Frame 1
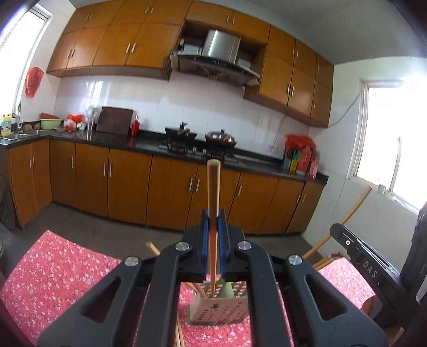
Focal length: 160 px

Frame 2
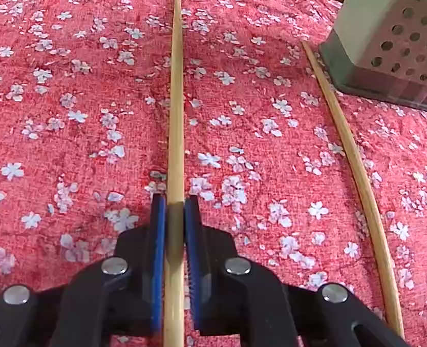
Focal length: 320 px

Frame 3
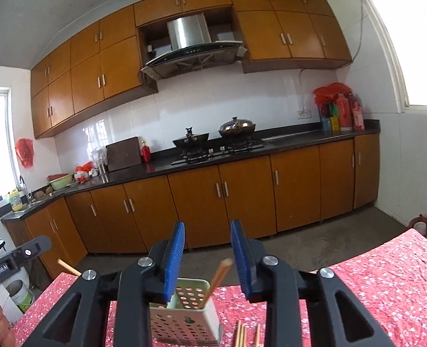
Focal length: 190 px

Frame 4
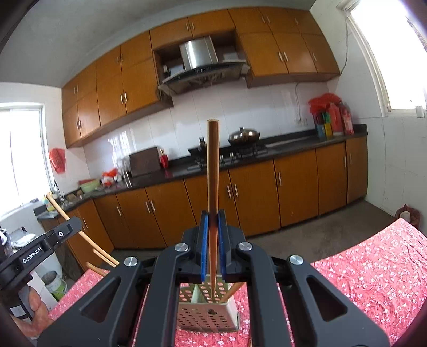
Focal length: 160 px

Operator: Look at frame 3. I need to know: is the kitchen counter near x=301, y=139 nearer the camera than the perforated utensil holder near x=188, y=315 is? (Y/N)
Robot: N
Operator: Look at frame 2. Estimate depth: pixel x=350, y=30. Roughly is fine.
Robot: Relative to the camera, pixel x=350, y=30 sits at a depth of 0.2 m.
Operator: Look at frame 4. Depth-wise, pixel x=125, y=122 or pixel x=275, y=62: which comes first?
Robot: Between pixel x=125, y=122 and pixel x=275, y=62, the one that comes first in depth is pixel x=275, y=62.
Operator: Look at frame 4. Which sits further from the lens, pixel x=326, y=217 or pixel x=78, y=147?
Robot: Between pixel x=326, y=217 and pixel x=78, y=147, the one that lies farther from the camera is pixel x=78, y=147.
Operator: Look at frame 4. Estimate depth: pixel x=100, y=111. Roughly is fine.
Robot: Measured from the camera, pixel x=100, y=111 is 1.5 m away.
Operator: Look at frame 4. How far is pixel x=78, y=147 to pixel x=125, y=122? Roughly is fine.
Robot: Pixel x=125, y=122 lies at a distance from pixel x=78, y=147 of about 1.0 m.
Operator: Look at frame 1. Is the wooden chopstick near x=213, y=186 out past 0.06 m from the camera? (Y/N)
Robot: Y
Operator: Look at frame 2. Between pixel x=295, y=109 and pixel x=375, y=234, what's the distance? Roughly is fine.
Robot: The real-world distance between pixel x=295, y=109 and pixel x=375, y=234 is approximately 0.1 m.
